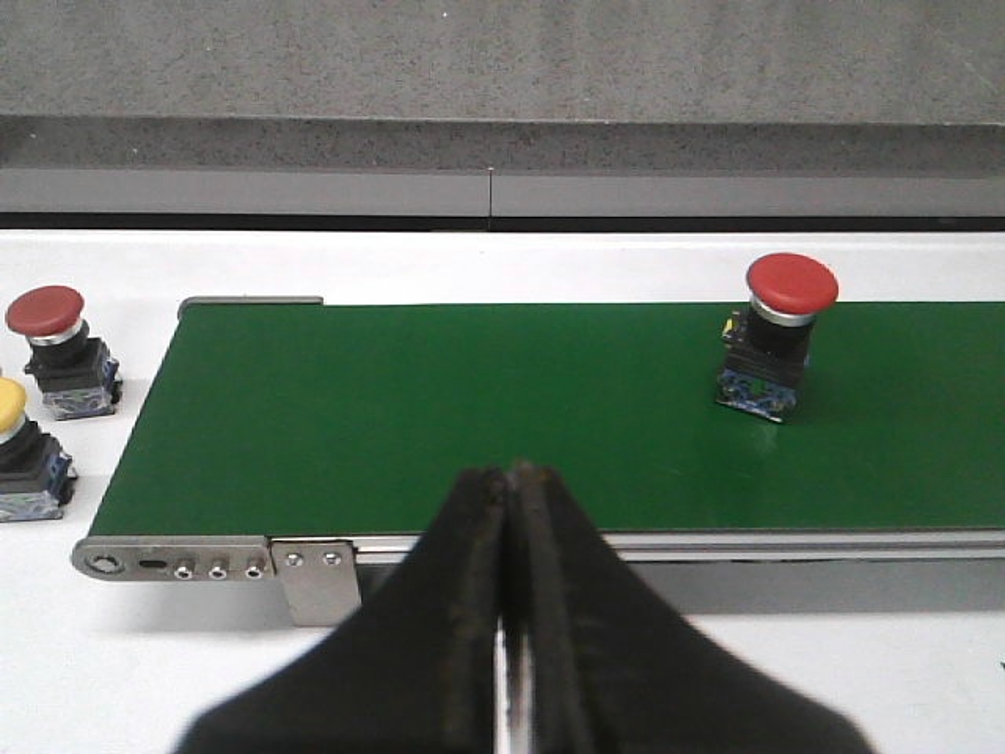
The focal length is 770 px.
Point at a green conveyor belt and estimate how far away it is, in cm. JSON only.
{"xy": [294, 420], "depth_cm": 35.4}
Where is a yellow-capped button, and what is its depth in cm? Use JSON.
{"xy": [11, 391], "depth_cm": 36.3}
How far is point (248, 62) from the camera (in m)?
0.561
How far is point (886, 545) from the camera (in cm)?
31.9
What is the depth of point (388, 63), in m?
0.567
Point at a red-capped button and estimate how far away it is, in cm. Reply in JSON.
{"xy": [793, 283], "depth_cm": 34.9}
